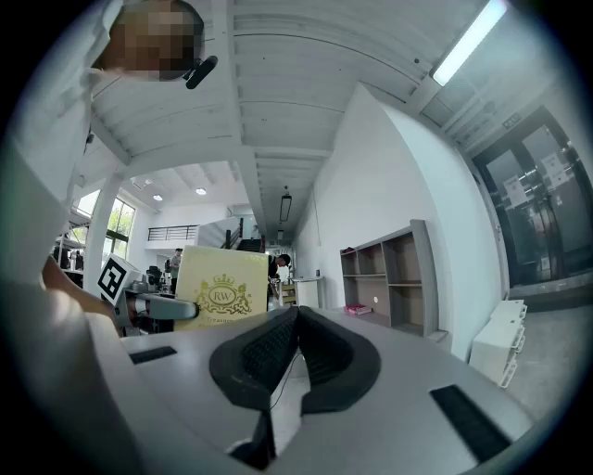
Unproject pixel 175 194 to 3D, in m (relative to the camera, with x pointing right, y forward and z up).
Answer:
(-5.880, 5.250, 2.054)

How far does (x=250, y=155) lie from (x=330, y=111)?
122.0 centimetres

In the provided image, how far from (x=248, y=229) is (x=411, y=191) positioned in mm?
6767

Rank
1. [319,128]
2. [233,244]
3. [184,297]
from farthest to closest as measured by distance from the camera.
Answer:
[233,244]
[319,128]
[184,297]

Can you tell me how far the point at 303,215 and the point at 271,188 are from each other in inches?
50.15

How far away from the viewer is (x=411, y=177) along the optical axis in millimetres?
693

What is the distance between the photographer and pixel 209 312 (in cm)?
19.3

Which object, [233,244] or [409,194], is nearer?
[409,194]

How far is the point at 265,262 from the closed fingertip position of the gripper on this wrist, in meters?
0.157

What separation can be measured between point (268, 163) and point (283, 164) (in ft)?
0.841

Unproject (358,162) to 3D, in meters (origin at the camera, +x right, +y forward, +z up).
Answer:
(0.597, 1.257, 0.754)

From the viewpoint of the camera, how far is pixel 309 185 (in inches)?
111.92

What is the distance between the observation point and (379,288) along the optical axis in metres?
1.009

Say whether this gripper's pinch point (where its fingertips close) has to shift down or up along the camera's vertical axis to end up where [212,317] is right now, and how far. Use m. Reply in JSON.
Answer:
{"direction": "down", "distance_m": 0.080}

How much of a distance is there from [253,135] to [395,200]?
189.8 cm

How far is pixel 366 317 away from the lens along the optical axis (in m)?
0.957

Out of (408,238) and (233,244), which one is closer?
(408,238)

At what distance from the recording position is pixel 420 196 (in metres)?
0.653

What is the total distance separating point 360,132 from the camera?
113.4cm

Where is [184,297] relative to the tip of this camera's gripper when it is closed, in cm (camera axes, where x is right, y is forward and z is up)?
(-18.1, 7.6, -4.6)

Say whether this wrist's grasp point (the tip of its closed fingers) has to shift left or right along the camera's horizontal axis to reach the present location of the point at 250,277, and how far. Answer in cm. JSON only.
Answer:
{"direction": "left", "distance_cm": 7.9}

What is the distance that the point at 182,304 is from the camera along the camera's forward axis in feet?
0.550

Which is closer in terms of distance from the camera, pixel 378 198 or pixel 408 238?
pixel 408 238

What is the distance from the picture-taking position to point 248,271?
0.238 meters

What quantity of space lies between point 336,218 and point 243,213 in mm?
6108

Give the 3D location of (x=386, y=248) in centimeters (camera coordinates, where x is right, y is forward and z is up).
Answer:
(57.2, 82.4, -7.0)

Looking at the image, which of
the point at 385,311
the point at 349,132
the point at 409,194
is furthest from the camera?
the point at 349,132
